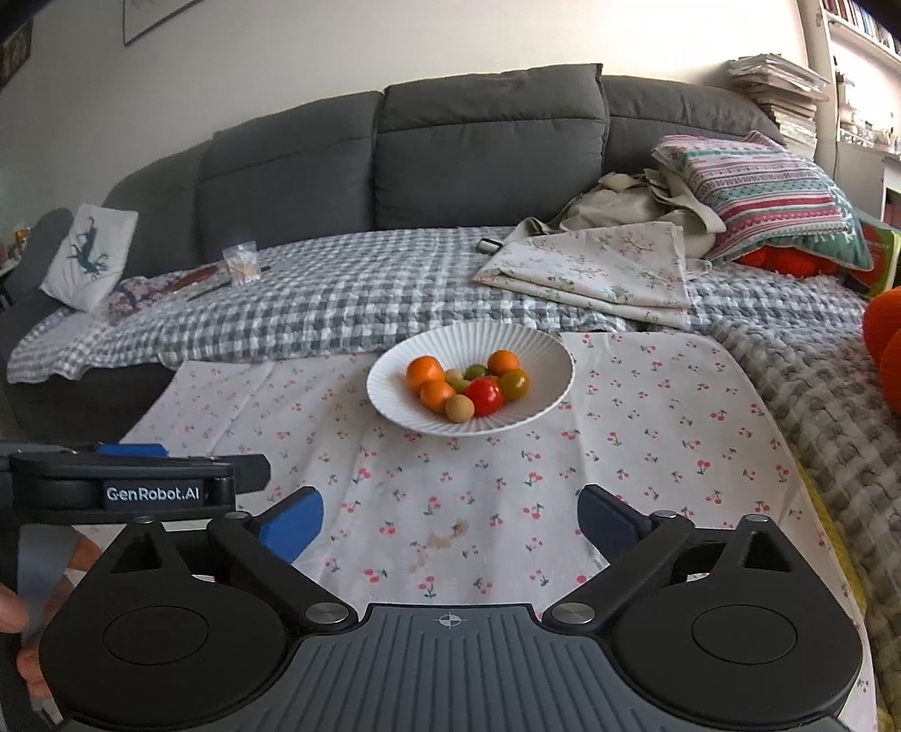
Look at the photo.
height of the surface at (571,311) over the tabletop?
around 1.2 in
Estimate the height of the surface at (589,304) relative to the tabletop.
around 1.6 in
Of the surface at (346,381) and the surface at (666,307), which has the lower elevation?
the surface at (346,381)
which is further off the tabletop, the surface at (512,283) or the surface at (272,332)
the surface at (512,283)
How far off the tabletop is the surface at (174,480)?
around 7.1 in
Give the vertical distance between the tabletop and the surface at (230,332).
around 1.8 in
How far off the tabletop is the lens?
around 10.6 in
